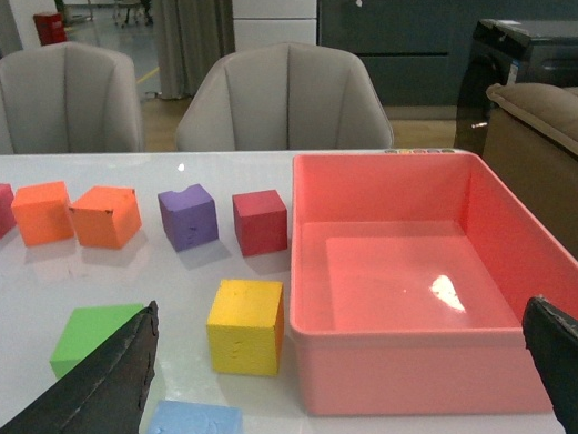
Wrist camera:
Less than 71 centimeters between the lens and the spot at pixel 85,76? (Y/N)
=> N
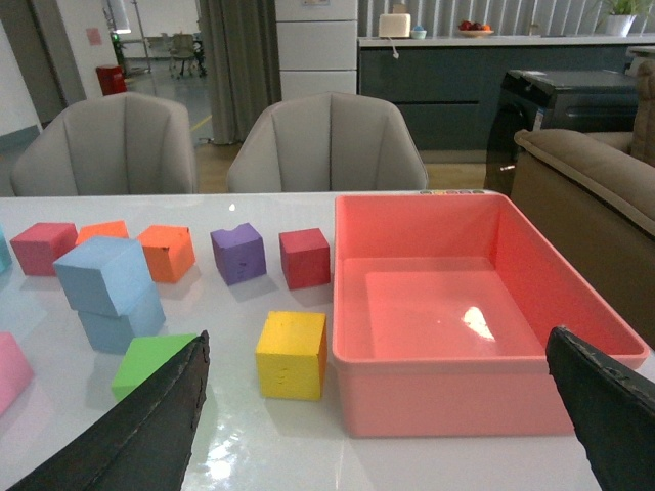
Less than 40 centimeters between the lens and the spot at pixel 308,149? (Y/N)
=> N
